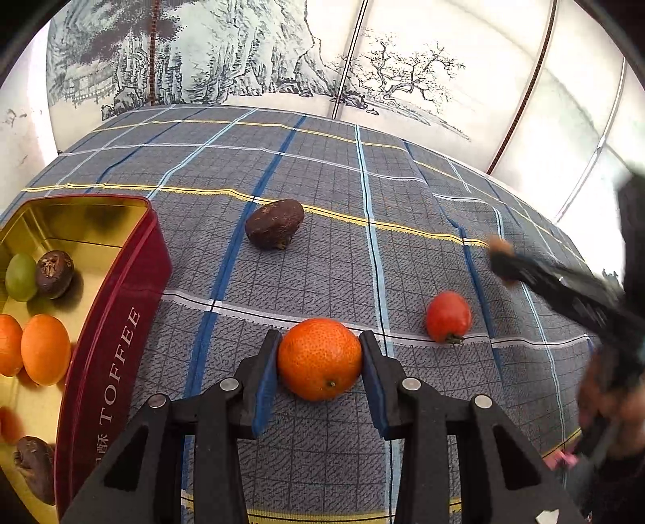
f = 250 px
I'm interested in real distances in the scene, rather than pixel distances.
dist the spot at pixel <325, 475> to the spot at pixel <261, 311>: 9.7 cm.
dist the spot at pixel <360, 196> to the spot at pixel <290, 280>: 13.2 cm.
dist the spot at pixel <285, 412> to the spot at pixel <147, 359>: 7.9 cm.
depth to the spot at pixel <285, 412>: 10.8 cm.
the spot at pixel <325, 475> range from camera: 9.0 cm.
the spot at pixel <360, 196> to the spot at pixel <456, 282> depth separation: 5.0 cm.
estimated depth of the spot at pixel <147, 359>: 10.5 cm.
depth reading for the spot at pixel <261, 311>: 14.1 cm.
